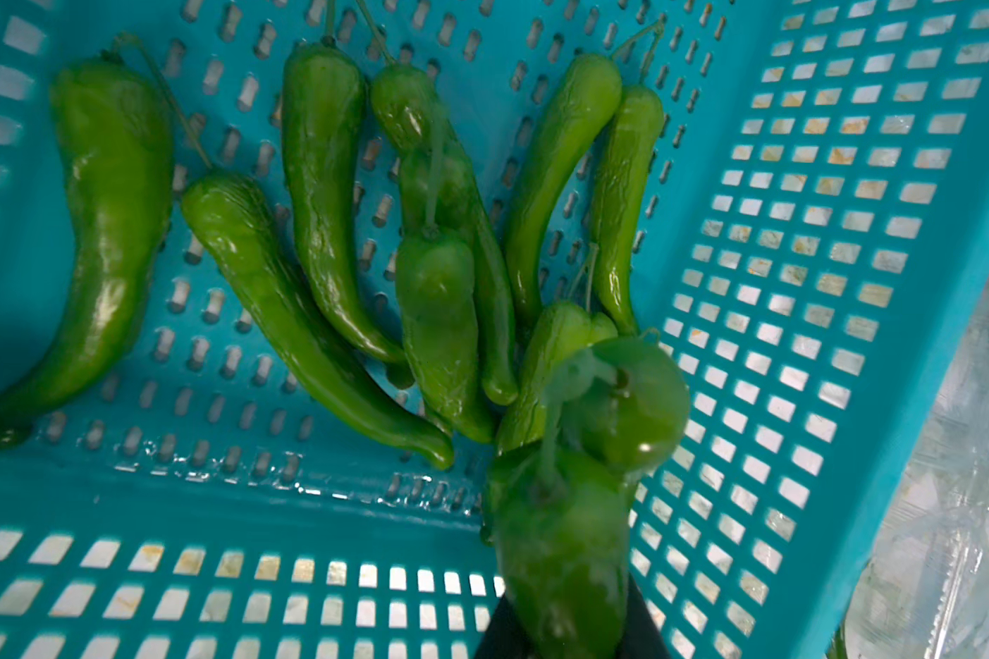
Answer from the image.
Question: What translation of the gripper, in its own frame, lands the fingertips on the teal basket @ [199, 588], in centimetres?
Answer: 11 cm left; 4 cm down; 3 cm forward

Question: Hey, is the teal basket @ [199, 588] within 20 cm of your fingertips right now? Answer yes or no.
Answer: Yes

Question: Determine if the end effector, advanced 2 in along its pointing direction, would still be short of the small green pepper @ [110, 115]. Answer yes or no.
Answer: Yes

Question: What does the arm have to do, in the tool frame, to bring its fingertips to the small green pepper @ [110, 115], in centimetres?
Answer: 11 cm left; 8 cm up; 6 cm forward

